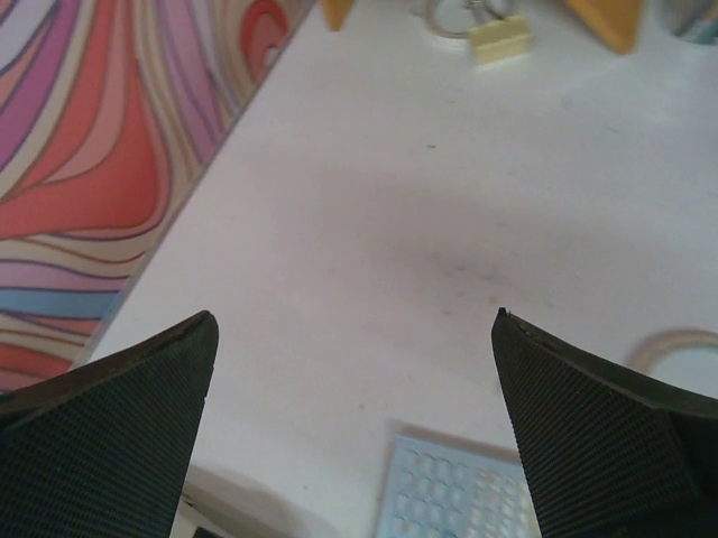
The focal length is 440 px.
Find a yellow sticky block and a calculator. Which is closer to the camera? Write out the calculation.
Yellow sticky block: at (497, 39), depth ≈ 40.4 cm
Calculator: at (444, 492), depth ≈ 26.8 cm
Comparison: 26.8 < 40.4
Closer to the camera: calculator
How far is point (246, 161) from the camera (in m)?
0.439
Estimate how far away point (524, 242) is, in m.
0.341
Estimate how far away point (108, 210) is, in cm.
42.9
